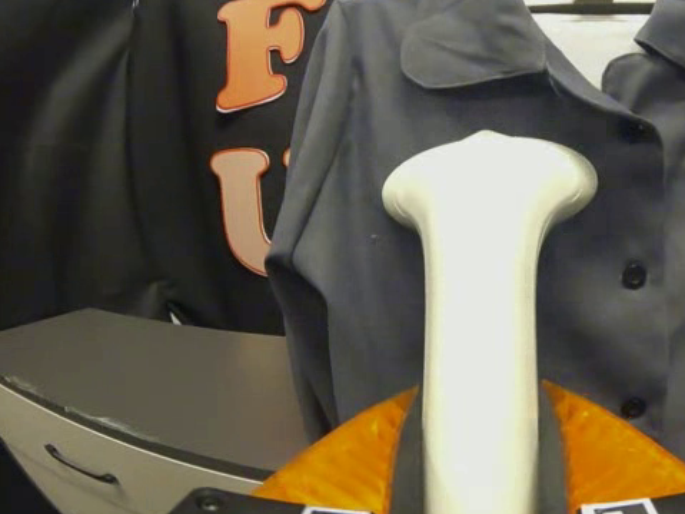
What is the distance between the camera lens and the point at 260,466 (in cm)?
31.3

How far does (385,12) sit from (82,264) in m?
1.047

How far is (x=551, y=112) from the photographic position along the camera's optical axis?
0.235 metres

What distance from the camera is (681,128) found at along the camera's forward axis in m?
0.211

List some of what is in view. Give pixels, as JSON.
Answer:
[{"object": "drawer handle", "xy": [97, 477]}, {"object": "white garment steamer", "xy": [484, 350]}]

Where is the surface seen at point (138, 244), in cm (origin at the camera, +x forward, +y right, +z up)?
(117.2, -55.3, 2.0)

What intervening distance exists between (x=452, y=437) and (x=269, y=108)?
1.020 metres

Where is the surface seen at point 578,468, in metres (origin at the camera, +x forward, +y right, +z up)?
(0.084, 0.046, -0.056)

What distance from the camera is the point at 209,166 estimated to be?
1.080m

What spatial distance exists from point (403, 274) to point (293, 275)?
65 mm

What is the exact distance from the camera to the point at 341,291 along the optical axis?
24.5cm

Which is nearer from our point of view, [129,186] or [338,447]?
[338,447]

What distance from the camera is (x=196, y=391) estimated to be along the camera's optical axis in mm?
454

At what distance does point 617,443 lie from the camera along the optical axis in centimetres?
9.1

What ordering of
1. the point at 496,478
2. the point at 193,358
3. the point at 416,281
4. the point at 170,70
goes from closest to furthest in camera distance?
the point at 496,478, the point at 416,281, the point at 193,358, the point at 170,70

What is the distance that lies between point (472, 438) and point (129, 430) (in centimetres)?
38.1

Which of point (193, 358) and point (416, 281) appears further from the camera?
point (193, 358)

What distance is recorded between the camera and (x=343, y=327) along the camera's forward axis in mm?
247
